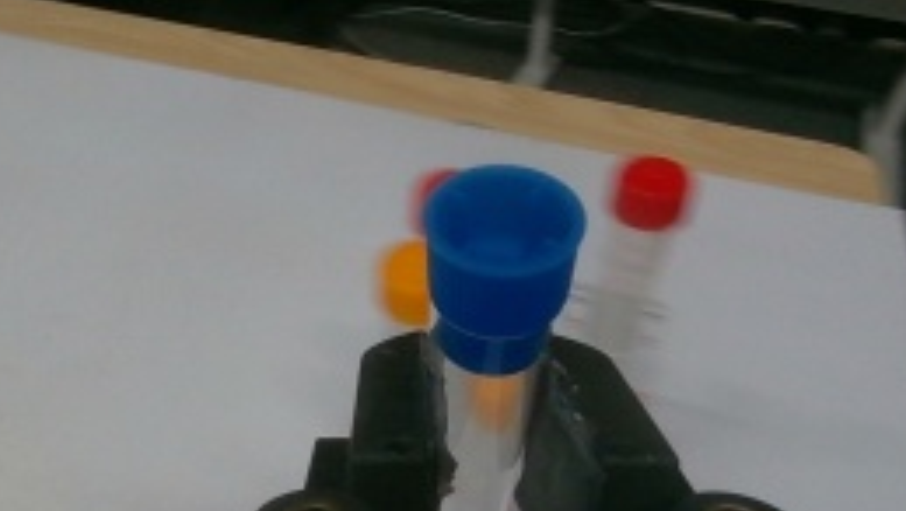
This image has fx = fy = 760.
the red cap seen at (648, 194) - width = 1.7 centimeters.
